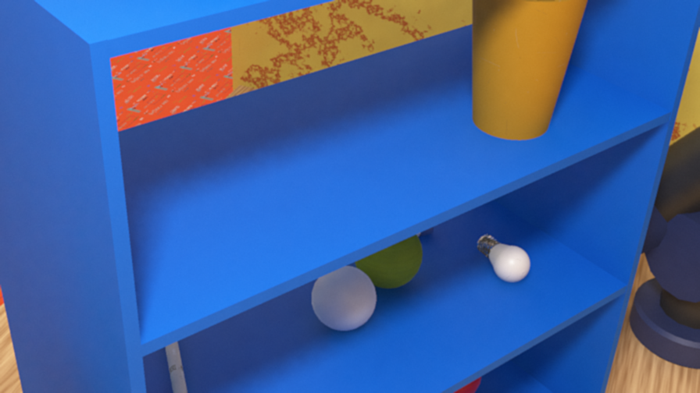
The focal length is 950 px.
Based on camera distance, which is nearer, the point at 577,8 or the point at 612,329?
the point at 577,8

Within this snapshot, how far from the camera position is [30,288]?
594 millimetres

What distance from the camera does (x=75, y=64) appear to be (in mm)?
405

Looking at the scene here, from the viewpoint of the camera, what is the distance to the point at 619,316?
82.9cm

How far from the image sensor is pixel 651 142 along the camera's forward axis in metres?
0.742

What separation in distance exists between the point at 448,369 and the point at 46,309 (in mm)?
298

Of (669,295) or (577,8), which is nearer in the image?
(577,8)

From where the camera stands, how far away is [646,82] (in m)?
0.727

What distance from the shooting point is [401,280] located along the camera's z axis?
769 mm

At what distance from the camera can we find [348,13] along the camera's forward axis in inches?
52.89

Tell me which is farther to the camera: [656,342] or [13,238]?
[656,342]

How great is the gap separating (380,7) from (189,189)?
2.549 ft

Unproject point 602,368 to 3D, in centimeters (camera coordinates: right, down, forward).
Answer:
(22.9, 15.6, 86.6)

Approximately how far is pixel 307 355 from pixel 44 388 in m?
0.190

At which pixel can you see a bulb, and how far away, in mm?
(505, 259), 790 mm

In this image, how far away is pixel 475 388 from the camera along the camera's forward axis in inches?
35.05

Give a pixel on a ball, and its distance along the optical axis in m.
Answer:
(344,299), 0.716 m

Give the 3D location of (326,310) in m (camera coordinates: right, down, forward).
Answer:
(-0.018, 0.086, 0.721)

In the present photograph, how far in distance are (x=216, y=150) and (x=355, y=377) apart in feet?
0.653
